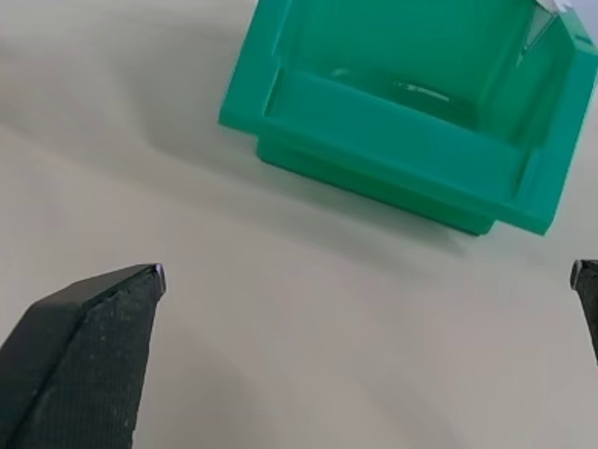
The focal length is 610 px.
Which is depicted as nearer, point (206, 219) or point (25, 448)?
point (25, 448)

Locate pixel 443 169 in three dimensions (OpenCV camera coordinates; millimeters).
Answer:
(56, -21, 231)

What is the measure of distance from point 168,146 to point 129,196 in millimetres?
40

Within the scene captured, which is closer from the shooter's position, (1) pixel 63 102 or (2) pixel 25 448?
(2) pixel 25 448

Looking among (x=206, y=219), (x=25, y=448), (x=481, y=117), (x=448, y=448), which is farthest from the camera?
(x=481, y=117)

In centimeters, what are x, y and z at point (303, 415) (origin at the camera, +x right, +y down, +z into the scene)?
(0.1, 5.2, 16.3)

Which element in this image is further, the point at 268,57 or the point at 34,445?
the point at 268,57

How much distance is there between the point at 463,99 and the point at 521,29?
0.05 m

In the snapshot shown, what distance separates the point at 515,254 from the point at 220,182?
0.409 feet

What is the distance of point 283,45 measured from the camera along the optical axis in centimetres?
24.6

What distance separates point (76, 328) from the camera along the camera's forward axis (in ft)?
0.24

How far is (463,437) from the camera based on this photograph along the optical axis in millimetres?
166

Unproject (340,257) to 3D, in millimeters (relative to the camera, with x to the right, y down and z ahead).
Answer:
(16, 12, 224)

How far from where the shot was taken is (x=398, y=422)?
0.550ft

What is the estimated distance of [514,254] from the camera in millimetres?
247

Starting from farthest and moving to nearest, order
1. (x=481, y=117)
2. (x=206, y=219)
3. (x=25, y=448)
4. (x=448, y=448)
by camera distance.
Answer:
1. (x=481, y=117)
2. (x=206, y=219)
3. (x=448, y=448)
4. (x=25, y=448)

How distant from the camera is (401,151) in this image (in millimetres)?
232

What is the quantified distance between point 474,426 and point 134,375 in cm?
11.5

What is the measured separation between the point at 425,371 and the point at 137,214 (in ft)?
0.37

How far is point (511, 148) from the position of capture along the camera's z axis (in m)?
0.23

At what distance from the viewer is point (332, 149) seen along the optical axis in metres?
0.23

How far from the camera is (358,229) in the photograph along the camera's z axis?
0.24 metres

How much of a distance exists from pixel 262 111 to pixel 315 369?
10.1 cm
